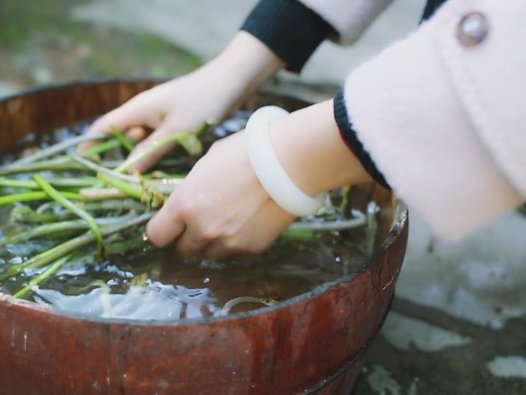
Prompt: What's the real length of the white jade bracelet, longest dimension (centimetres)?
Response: 7.6 centimetres

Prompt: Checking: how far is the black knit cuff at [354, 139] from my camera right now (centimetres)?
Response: 68.4 centimetres

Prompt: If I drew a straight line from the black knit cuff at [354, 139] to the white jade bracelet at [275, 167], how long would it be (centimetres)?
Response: 6.3 centimetres

